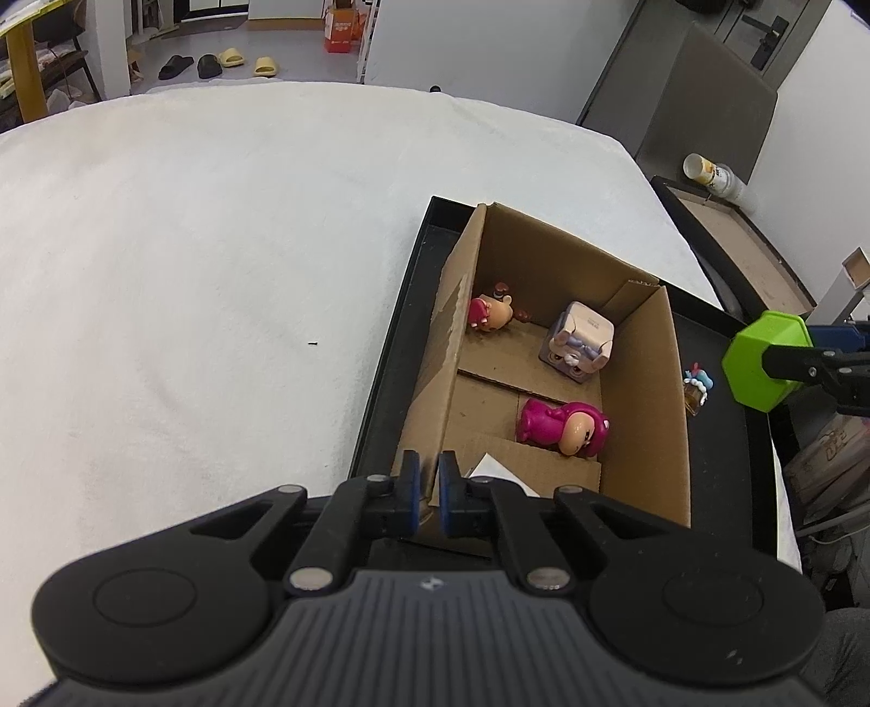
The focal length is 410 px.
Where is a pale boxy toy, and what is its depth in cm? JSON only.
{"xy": [578, 345], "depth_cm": 28.4}
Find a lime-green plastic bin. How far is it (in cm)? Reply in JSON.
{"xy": [753, 389], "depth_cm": 18.7}
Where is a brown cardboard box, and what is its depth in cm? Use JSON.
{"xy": [476, 379], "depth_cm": 29.7}
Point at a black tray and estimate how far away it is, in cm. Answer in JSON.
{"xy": [729, 438], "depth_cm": 34.2}
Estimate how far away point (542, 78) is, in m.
1.304
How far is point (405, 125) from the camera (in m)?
0.481
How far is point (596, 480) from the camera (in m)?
0.268
